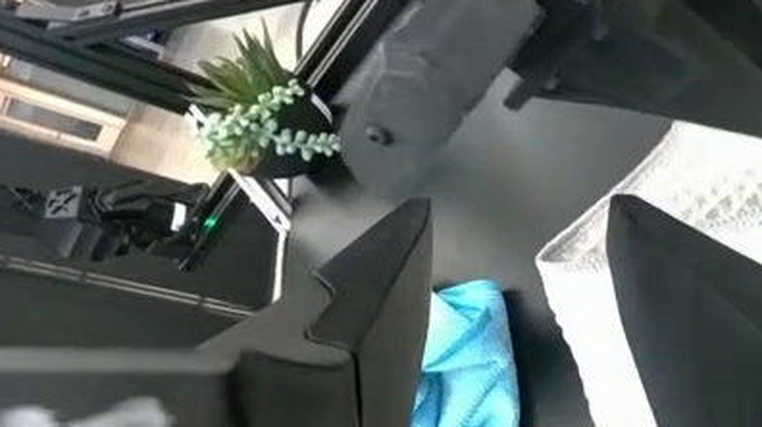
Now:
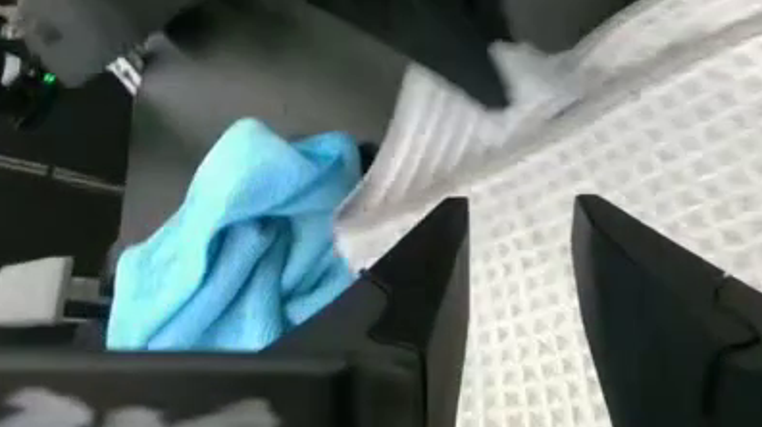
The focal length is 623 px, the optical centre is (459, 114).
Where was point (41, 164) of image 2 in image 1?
[195, 295]
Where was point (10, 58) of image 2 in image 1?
[178, 207]
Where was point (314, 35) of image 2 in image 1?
[451, 181]
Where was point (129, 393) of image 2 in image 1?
on the gripper
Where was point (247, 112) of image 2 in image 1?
hidden
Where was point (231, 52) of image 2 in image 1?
[374, 198]
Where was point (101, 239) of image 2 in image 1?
hidden
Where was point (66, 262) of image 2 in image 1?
hidden
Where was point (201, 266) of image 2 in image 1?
hidden
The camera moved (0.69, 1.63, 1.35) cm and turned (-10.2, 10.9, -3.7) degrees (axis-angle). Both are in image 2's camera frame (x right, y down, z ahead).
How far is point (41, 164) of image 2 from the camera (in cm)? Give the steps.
Same point in image 1: (195, 295)
Lens distortion: small
Corrected for the turn = (195, 295) rotated by (10.2, -10.9, 3.7) degrees = (45, 170)
Disparity in y = 170 - 164 = 6 px, too small to triangulate
Depth by eye ≈ 215.0 cm
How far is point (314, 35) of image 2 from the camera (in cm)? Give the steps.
Same point in image 1: (451, 181)
Lens distortion: small
Corrected for the turn = (451, 181) rotated by (10.2, -10.9, 3.7) degrees = (330, 65)
Disparity in y = 65 - 35 = 30 px
Pixels from centre = 65 - 114 = -49 px
Depth = (focal length * move down - pixels from centre * move ahead) / disparity = (623 * 1.63 - (-49) * 1.35) / 30 = (1015.49 - (-66.15)) / 30 = 1081.64 / 30 = 36.1 cm
